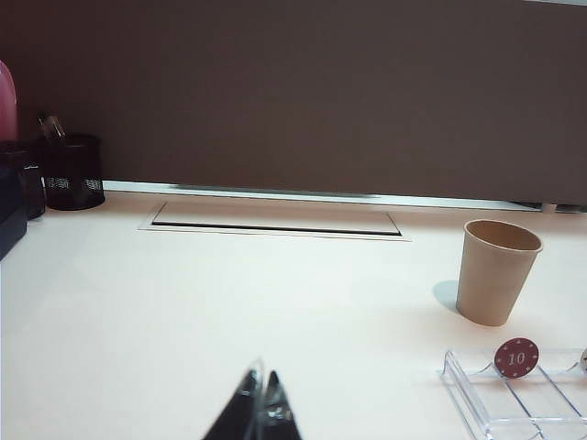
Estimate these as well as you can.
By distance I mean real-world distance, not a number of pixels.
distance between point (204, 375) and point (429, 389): 184 mm
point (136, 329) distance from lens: 387 mm
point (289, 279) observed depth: 488 mm
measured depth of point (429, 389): 343 mm
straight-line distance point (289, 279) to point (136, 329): 174 mm
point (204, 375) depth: 340 mm
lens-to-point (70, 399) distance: 309 mm
